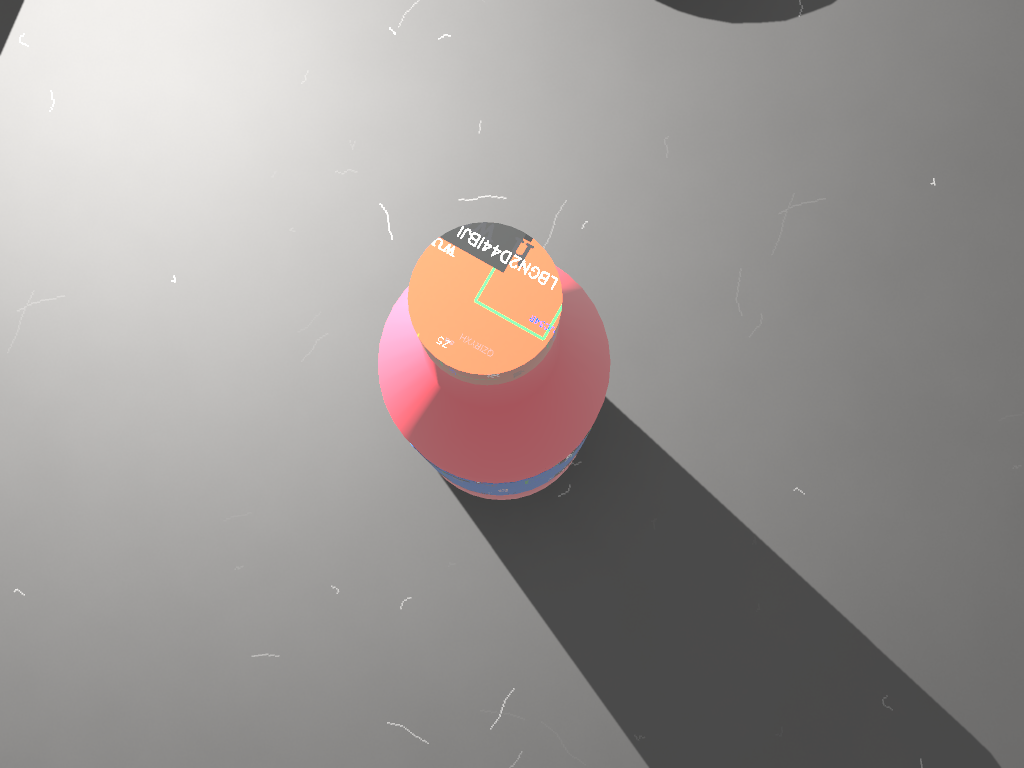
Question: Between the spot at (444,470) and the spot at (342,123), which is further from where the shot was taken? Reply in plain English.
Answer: The spot at (342,123) sits farther back.

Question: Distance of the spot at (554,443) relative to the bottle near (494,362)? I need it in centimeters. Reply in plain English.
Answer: Straight line: 8.5 centimeters.

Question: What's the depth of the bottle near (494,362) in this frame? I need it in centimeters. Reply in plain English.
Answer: Approximately 27.6 centimeters.

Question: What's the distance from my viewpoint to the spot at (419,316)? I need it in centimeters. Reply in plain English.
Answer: Approximately 27.8 centimeters.

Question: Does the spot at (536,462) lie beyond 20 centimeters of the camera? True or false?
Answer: true

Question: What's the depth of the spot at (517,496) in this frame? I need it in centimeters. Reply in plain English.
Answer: It's roughly 48.7 centimeters from the lens.

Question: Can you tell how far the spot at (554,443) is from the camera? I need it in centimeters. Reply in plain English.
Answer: Looks like 35.8 centimeters.

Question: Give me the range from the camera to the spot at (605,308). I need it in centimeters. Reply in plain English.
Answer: About 51.2 centimeters.

